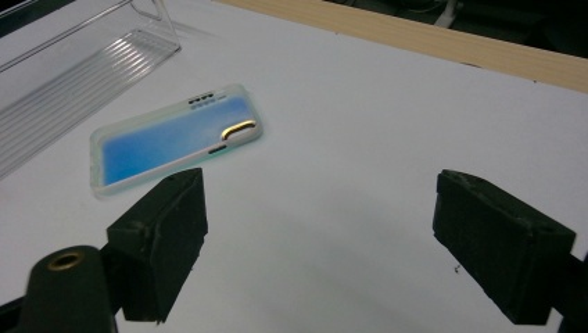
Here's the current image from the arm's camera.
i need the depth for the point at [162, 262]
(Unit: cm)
The point at [162, 262] sits about 6.7 cm away.
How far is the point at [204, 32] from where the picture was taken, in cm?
37.4 cm.
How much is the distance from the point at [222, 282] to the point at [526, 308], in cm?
roughly 16.5 cm
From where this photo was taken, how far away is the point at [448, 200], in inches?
Maybe 3.6 in.
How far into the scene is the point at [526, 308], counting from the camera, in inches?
That's 2.6 in.
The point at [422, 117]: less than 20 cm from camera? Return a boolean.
False
